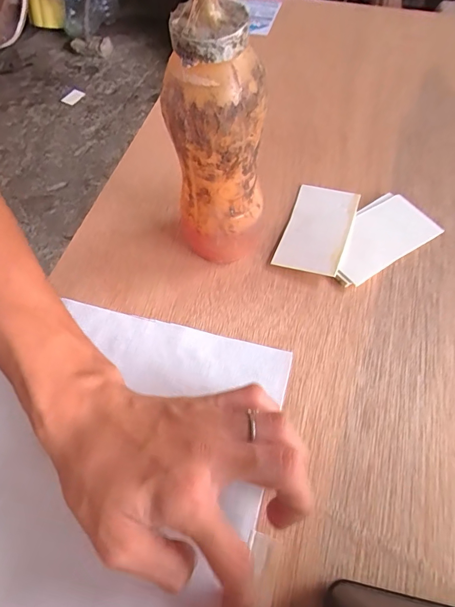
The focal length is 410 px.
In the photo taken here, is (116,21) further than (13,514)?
Yes

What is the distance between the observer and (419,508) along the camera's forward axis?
0.230 metres

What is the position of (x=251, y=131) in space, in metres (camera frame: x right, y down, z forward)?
(0.013, -0.093, 0.220)

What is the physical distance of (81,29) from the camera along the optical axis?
6.598ft

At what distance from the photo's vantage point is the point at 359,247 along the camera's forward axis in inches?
12.38

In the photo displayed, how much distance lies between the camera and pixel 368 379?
0.270 meters

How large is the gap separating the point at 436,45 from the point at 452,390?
422 millimetres

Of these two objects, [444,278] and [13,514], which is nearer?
[13,514]

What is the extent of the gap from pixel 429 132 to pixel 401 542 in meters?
0.352

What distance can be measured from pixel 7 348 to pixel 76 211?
1.334m

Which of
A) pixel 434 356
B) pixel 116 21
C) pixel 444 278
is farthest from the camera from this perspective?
pixel 116 21

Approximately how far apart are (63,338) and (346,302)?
19.4 centimetres

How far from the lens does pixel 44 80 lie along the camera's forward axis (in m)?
1.920

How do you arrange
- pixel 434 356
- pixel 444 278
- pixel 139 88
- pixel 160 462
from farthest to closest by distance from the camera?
pixel 139 88 > pixel 444 278 > pixel 434 356 > pixel 160 462

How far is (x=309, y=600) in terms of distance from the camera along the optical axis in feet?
0.691

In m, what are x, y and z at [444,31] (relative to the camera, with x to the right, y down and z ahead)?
(0.251, -0.315, 0.468)

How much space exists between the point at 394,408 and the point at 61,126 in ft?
5.922

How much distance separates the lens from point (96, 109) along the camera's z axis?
5.784 feet

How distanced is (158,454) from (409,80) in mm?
466

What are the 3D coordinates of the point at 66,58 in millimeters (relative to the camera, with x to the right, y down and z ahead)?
(-789, -1204, 1991)

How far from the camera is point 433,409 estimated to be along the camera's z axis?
0.848 feet

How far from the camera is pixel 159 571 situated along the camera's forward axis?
0.184 metres

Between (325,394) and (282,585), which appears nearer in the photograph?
(282,585)
